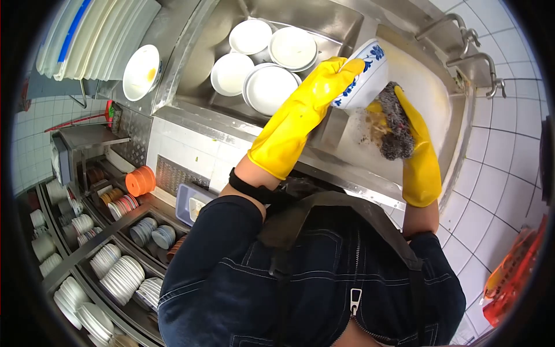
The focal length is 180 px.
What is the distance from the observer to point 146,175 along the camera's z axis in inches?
54.86

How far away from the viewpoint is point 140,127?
1387 mm

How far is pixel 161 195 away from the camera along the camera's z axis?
1516mm

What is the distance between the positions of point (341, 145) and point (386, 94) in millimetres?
321

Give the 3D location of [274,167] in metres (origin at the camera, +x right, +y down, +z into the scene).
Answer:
(-0.015, 0.008, 0.281)

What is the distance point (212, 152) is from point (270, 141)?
1.25 metres

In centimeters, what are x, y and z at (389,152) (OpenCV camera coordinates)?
(21.0, -1.9, 30.8)

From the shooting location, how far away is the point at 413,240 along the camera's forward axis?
11.04 inches

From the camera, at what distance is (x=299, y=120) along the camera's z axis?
0.27 m

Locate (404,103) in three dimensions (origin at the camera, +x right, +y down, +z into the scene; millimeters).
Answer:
(231, -114, 269)

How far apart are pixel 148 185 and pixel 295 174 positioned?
1.64m

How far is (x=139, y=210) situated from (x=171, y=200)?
37.8cm

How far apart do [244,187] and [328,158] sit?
28.5 cm

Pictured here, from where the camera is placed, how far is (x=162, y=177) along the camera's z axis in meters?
1.49

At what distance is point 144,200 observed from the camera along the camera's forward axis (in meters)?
1.44

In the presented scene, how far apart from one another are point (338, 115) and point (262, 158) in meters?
0.30

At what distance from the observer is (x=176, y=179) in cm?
147.0

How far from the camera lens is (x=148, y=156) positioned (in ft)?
4.77
